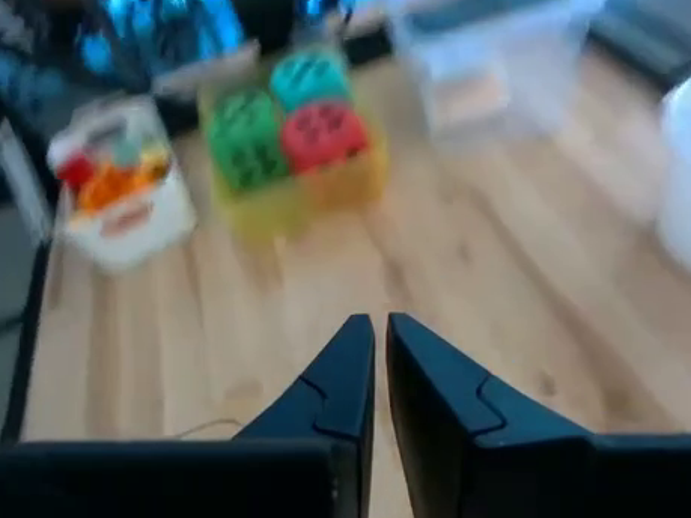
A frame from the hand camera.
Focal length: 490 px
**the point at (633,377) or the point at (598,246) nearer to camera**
the point at (633,377)

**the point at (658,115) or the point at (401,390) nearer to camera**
the point at (401,390)

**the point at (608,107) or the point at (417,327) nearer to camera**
the point at (417,327)

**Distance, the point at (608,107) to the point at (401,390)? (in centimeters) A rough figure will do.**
56 cm

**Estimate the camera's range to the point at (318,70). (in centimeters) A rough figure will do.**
57 cm

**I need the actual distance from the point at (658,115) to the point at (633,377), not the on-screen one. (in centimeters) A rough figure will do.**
31 cm

